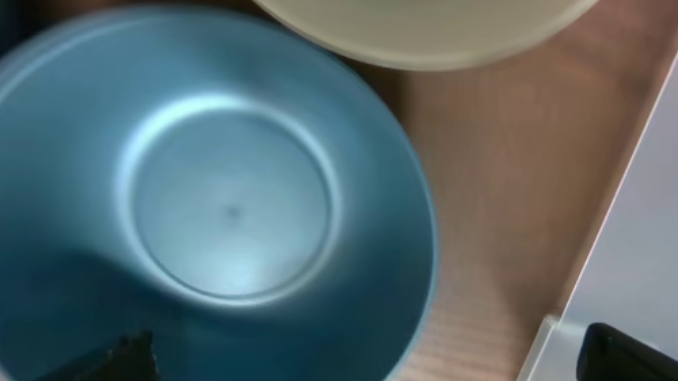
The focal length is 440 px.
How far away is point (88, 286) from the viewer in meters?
0.20

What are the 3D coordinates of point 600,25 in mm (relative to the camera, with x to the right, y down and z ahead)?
(126, -80, 206)

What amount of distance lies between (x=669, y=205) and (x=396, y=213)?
16.2 centimetres

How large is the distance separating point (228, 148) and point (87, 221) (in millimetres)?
69

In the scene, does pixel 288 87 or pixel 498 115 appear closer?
pixel 288 87

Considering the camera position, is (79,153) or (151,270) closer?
(79,153)

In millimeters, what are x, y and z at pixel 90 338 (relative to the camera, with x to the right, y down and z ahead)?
(-104, 62, 188)

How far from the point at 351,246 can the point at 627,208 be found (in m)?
0.15

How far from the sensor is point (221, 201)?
0.21 meters

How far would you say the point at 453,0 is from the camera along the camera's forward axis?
19.7cm

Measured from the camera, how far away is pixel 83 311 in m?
0.19

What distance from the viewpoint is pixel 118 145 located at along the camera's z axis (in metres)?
0.20

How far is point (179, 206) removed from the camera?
8.28 inches

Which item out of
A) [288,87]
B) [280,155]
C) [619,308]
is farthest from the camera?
[619,308]

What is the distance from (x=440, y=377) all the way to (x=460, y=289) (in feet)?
0.18

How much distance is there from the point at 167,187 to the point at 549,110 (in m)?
0.19

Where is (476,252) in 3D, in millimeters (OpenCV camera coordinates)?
(73, 33, 231)

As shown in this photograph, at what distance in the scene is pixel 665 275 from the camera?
0.24 meters

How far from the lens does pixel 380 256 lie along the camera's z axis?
0.649 ft

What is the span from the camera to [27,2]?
18.3 cm

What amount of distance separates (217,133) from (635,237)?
22.6cm

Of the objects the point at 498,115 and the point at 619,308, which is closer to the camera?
the point at 498,115

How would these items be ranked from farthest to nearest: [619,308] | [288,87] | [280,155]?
[619,308]
[280,155]
[288,87]
